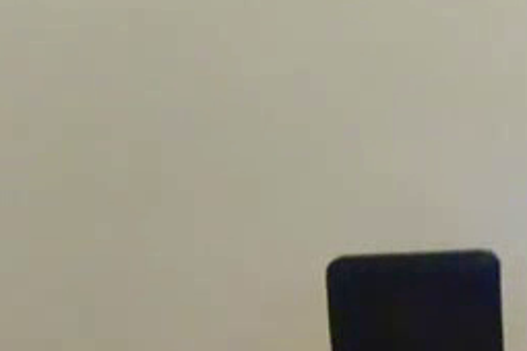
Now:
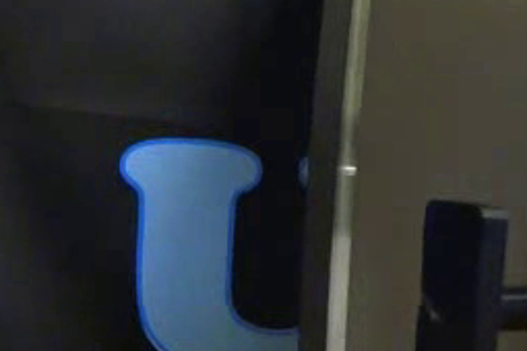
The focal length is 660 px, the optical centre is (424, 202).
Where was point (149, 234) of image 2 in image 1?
out of view
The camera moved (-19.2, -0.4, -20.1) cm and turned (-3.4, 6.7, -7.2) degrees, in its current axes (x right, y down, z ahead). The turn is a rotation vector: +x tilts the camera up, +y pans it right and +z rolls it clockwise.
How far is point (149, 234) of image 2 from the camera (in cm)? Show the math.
In image 1: out of view, so can't triangulate
Depth ≈ 69.3 cm
